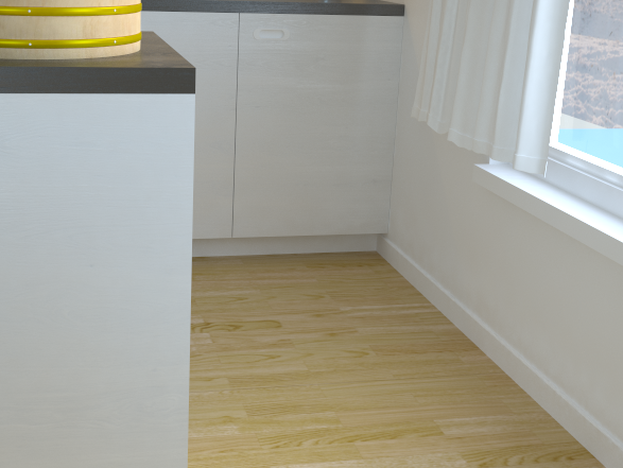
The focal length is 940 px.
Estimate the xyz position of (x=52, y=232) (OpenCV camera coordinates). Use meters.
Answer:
(-0.40, 0.00, 1.42)

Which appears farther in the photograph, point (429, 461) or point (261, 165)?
point (261, 165)

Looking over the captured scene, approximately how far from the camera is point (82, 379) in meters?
1.51

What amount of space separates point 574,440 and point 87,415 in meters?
1.31

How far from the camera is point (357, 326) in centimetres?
295

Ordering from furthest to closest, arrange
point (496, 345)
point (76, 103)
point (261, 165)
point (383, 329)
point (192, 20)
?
1. point (261, 165)
2. point (192, 20)
3. point (383, 329)
4. point (496, 345)
5. point (76, 103)

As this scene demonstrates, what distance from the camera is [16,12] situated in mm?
1391

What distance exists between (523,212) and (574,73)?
389mm

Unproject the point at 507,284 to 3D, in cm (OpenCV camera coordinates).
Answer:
(55, 14, 268)

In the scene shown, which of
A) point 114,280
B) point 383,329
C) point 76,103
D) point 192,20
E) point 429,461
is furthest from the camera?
point 192,20

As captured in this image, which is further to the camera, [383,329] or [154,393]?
[383,329]

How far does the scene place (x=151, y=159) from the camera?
1.43m

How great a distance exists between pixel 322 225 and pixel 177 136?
2090mm

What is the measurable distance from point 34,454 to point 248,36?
2005mm

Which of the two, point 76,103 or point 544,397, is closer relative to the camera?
point 76,103

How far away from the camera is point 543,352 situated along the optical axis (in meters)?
2.50

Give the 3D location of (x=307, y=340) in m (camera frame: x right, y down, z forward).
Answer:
(-0.01, 0.32, 2.83)

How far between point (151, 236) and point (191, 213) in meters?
0.07

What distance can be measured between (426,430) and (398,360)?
0.40 metres

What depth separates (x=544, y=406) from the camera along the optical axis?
249cm

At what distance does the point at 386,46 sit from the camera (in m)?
3.36

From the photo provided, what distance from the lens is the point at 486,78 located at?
2.47 meters

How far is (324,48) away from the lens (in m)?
3.30
